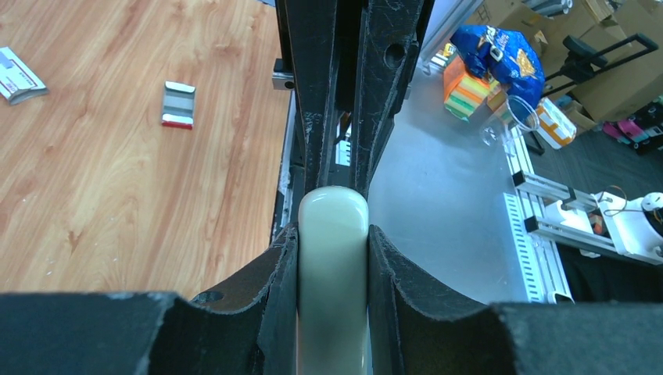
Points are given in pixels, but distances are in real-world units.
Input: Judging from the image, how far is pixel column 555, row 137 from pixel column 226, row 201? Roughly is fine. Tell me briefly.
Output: Just about 292 centimetres.
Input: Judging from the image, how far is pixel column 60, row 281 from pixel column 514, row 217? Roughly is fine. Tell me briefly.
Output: Just about 72 centimetres.
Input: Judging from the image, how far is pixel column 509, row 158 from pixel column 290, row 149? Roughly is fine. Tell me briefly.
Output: Just about 53 centimetres.
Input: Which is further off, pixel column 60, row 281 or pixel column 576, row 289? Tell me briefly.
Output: Looks like pixel column 576, row 289.
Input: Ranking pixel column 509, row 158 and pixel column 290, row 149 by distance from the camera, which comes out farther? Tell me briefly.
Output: Pixel column 509, row 158 is farther.
